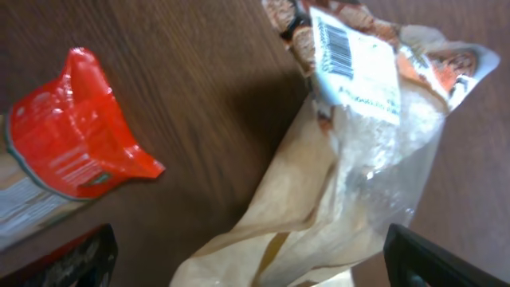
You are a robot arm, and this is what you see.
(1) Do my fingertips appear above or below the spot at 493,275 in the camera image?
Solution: above
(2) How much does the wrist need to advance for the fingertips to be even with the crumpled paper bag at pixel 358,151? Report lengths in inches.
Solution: 0.8
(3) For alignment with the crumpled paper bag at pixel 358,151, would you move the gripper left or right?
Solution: right
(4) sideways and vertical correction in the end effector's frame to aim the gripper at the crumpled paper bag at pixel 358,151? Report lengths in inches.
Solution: right: 1.7, then up: 1.0
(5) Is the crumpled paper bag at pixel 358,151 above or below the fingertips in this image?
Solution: above
